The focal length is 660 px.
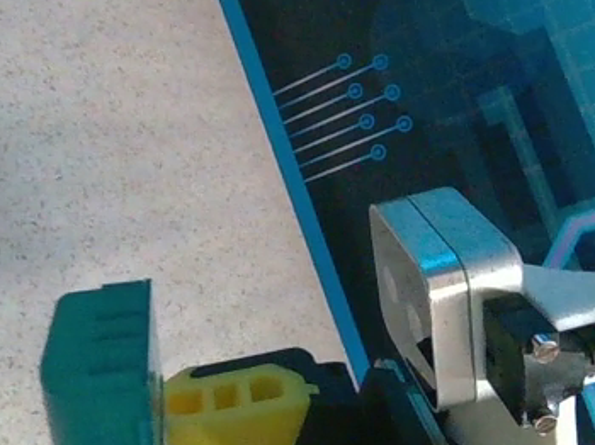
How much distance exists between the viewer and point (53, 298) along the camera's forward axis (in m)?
0.409

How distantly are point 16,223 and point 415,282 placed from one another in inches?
12.52

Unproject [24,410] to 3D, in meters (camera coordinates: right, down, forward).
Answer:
(-0.152, 0.104, 0.369)

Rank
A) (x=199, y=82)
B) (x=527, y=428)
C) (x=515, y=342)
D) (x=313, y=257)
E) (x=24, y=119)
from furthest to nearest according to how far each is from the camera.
(x=313, y=257)
(x=199, y=82)
(x=24, y=119)
(x=527, y=428)
(x=515, y=342)

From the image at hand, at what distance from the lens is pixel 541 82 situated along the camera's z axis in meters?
0.652

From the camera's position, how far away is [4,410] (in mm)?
359

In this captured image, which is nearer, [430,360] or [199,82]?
[430,360]

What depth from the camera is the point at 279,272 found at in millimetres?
650

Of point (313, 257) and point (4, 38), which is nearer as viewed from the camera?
point (4, 38)

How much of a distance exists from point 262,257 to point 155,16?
0.249m

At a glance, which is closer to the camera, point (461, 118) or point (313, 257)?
point (461, 118)

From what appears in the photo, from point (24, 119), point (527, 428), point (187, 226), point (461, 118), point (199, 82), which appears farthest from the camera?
point (461, 118)

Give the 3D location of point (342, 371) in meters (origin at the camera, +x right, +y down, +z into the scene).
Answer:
(0.014, 0.045, 0.210)

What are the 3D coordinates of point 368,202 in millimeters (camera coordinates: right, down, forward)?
(78, -23, 748)

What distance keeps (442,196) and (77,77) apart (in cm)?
39.0

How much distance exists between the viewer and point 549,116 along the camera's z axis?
654mm

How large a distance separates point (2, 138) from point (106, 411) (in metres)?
0.329

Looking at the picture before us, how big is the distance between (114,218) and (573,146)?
44.2cm

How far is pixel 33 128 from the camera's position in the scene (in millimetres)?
434

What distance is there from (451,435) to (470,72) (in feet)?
1.801

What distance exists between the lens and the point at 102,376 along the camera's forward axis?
130 mm

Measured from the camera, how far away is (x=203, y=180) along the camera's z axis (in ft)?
1.925

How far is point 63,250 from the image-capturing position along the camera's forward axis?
0.427 m
